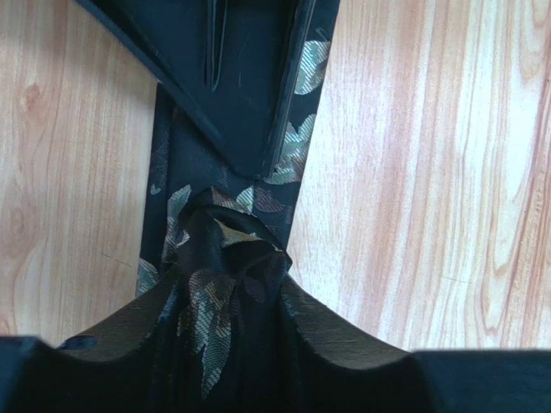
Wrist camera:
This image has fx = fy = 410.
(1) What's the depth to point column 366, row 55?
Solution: 0.160 meters
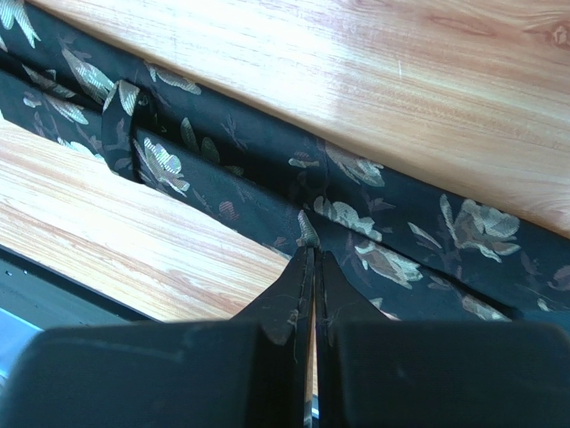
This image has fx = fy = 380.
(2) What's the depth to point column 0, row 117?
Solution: 0.241 meters
